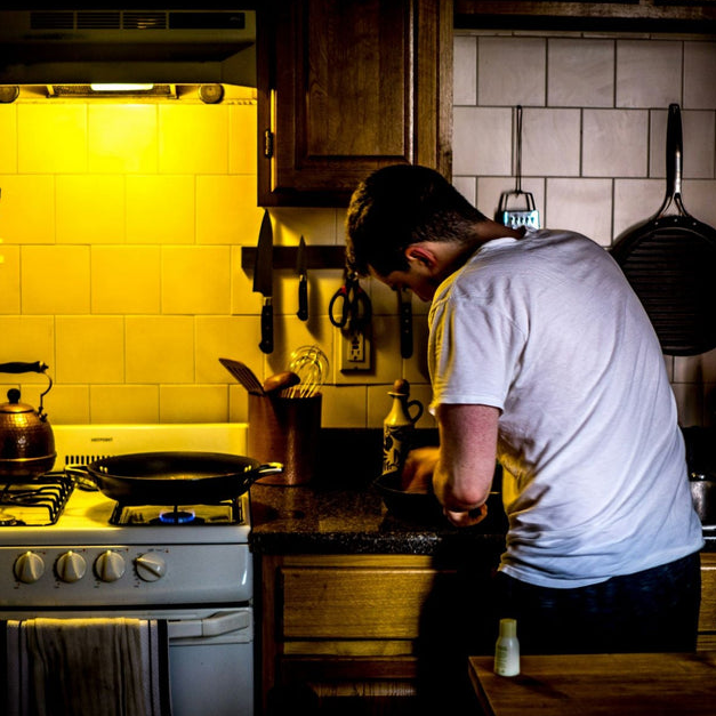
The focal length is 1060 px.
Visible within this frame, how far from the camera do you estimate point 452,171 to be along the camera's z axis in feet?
9.04

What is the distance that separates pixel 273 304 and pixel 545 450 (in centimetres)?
121

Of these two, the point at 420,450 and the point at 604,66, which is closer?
the point at 420,450

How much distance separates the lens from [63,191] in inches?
109

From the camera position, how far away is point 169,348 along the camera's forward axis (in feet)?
9.23

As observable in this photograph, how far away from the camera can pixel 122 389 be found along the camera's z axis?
282 centimetres

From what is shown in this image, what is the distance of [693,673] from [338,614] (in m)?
0.91

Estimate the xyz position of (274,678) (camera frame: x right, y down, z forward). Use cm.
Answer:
(-17, 66, 218)

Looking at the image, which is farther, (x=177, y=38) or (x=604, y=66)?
(x=604, y=66)

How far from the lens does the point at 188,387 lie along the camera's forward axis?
2824mm

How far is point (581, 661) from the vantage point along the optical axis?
56.7 inches

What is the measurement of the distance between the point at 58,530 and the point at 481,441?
0.94 m

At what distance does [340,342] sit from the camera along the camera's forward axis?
281cm

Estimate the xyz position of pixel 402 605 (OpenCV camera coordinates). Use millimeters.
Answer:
(91, 508, 2160)

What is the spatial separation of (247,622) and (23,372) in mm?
962

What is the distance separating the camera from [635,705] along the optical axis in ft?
4.23

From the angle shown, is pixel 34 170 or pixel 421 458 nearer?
pixel 421 458

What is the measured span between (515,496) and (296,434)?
81 centimetres

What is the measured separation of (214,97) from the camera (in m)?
2.64

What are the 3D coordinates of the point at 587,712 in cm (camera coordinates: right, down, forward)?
(28, 43, 127)

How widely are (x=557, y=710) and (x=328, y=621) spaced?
3.10ft
